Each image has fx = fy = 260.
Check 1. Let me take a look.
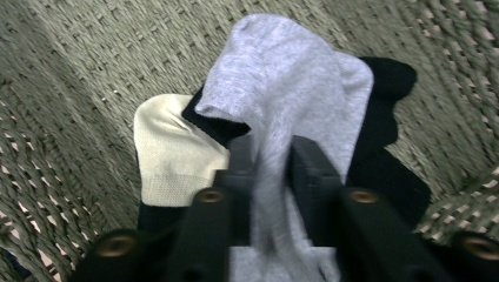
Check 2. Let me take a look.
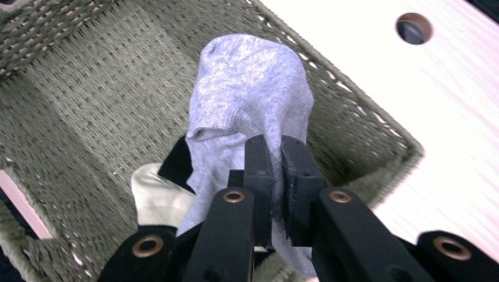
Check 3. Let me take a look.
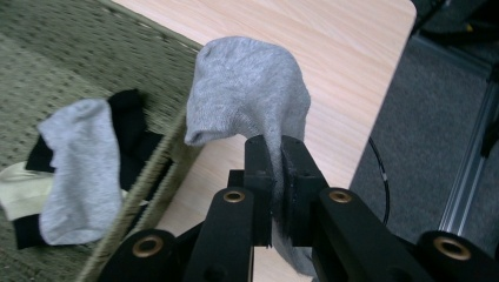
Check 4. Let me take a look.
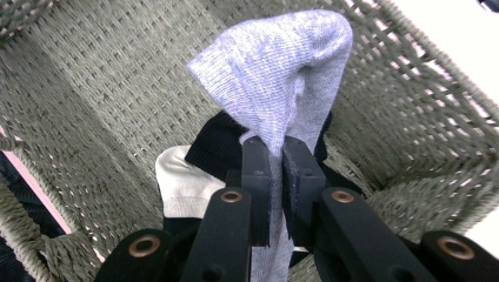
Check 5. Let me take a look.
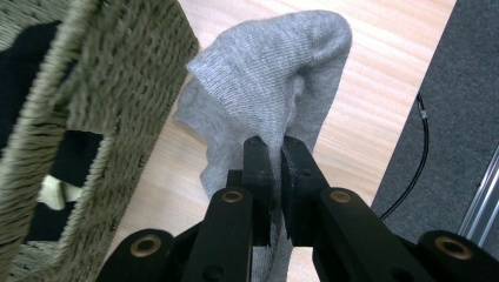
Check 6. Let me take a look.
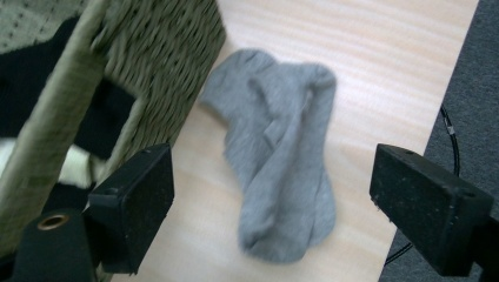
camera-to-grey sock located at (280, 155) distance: 17.7 centimetres
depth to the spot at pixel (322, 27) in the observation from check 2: 33.8 centimetres
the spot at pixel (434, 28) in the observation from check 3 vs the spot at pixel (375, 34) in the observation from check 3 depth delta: 77.9 centimetres
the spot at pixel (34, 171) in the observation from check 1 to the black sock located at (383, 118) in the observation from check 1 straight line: 20.7 centimetres
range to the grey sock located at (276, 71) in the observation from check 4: 8.9 centimetres
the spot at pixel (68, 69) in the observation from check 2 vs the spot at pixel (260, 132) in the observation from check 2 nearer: the spot at pixel (260, 132) in the observation from check 2
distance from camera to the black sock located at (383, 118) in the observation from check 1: 15.7 centimetres
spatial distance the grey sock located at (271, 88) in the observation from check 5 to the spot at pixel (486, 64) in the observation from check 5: 110.1 centimetres
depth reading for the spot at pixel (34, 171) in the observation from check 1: 14.3 centimetres
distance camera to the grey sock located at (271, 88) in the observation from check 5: 9.1 centimetres
